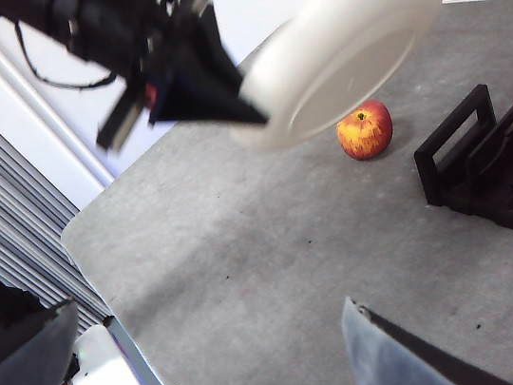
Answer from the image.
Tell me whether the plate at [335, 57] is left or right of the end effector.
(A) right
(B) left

(A) right

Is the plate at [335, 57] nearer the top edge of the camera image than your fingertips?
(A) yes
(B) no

(A) yes

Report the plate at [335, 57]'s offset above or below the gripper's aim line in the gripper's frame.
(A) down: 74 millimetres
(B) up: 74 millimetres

(B) up: 74 millimetres

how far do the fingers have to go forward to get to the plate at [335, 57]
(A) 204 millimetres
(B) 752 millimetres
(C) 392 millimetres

(A) 204 millimetres

